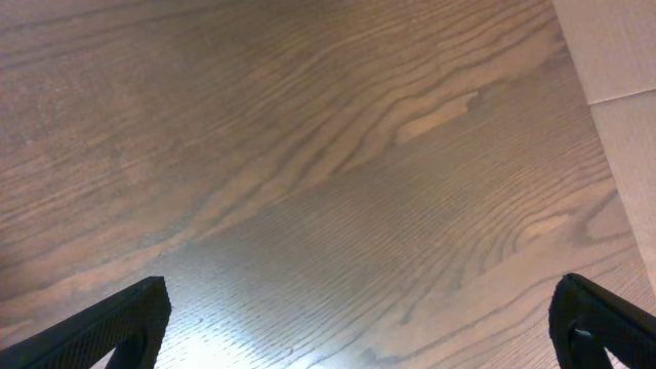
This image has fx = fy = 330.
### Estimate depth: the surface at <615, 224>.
approx. 17.6 in

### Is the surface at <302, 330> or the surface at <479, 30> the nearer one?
the surface at <302, 330>

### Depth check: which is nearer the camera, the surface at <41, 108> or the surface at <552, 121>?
the surface at <41, 108>

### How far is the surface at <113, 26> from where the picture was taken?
approx. 11.3 in

